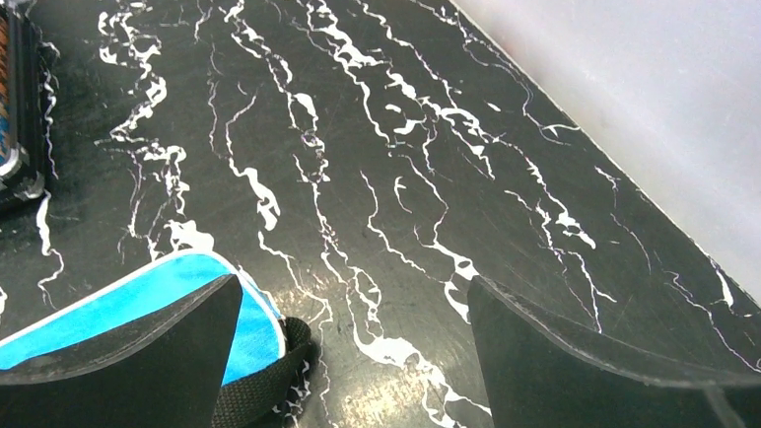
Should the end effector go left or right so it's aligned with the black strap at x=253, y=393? Left
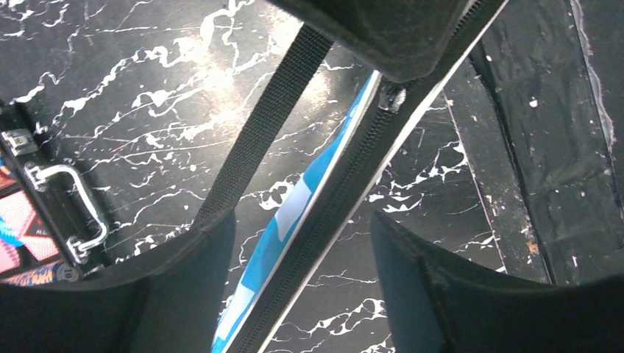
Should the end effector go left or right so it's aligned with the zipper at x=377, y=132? Right
